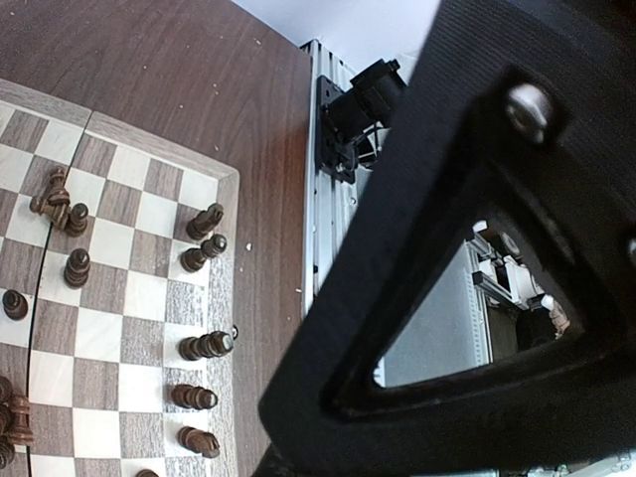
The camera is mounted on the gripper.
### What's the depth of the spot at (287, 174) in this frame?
15.0 inches

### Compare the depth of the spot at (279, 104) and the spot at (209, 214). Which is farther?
The spot at (279, 104)

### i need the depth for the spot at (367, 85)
15.4 inches

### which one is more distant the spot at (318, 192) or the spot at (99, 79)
The spot at (318, 192)

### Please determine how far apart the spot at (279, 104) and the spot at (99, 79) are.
9.2 inches

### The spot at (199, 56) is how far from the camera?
13.0 inches

